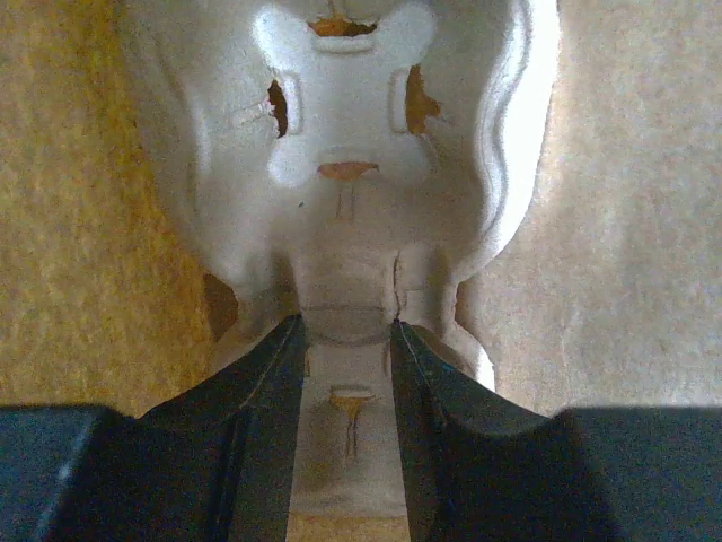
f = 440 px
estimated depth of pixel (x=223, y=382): 8.7 cm
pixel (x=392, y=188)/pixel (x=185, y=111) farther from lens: Pixel (x=392, y=188)
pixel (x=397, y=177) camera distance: 14.4 cm
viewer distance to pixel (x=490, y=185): 12.5 cm
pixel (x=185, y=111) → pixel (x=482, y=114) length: 7.9 cm
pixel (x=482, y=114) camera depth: 12.0 cm
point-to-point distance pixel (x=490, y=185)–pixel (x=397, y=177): 3.1 cm
